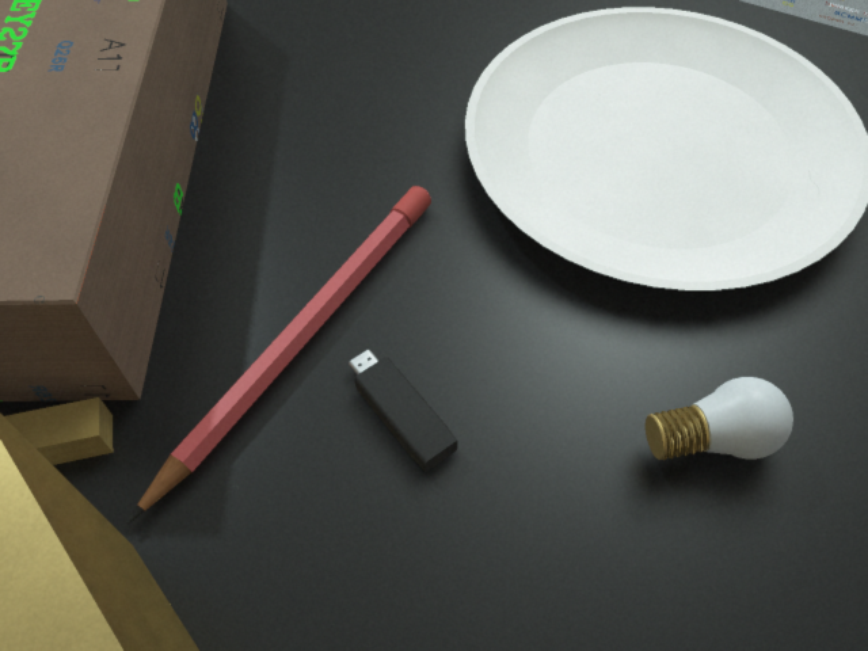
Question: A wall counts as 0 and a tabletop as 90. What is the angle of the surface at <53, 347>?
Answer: 0 degrees

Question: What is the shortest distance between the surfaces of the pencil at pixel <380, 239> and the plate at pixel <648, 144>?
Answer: 0.019 m

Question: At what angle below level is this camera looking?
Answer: 56 degrees

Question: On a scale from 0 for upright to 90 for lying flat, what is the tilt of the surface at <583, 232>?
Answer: 70 degrees

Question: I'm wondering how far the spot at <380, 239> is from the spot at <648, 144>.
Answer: 0.114 m

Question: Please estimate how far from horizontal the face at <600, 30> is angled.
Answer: 25 degrees

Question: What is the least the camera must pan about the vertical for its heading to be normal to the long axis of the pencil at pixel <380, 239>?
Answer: 57 degrees

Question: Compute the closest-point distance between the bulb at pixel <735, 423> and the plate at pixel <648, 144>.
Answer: 0.034 m

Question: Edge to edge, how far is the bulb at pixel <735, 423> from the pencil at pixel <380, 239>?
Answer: 0.104 m

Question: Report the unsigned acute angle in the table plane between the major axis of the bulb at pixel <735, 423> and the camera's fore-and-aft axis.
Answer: 79 degrees

